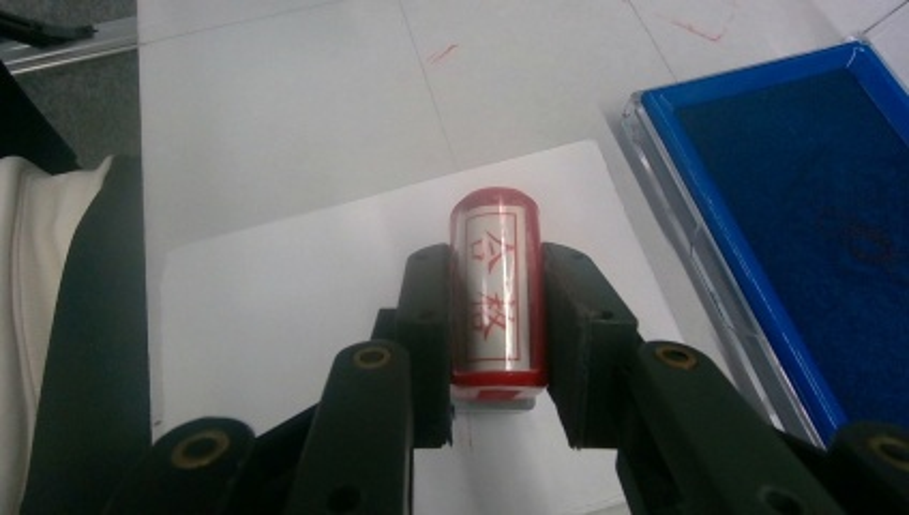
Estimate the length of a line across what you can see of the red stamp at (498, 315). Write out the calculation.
True span ≈ 4.4 cm
Edges: (496, 187), (500, 400)
Span in the image = √((500 - 496)² + (400 - 187)²) = 213 px
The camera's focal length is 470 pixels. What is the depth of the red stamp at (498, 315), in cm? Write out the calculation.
Distance = focal length · true span / span in the image = 470 · 4.4 / 213 = 9.7 cm
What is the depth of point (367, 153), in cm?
16.6
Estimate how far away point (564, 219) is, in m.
0.149
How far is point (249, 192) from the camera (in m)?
0.161
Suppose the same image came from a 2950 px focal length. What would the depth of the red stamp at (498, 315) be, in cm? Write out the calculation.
Distance = focal length · true span / span in the image = 2950 · 4.4 / 213 = 60.9 cm
